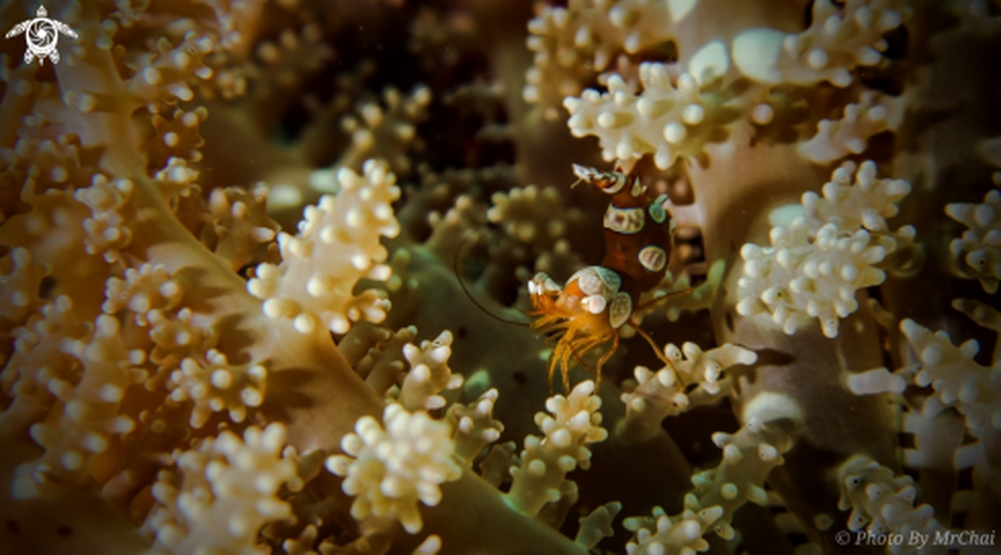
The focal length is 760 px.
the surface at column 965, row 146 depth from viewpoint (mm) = 35
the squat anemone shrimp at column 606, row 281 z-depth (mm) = 41
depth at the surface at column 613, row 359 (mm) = 45
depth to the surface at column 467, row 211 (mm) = 45
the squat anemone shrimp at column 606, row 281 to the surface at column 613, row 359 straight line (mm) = 6
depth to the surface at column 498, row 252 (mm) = 45
